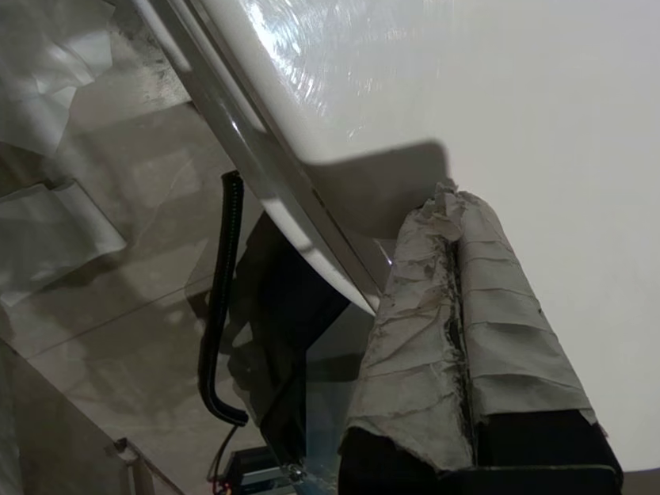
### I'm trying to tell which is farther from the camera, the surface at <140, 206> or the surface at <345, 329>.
surface at <140, 206>

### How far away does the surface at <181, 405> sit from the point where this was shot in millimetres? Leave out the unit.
819

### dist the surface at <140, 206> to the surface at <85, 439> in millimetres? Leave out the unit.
333

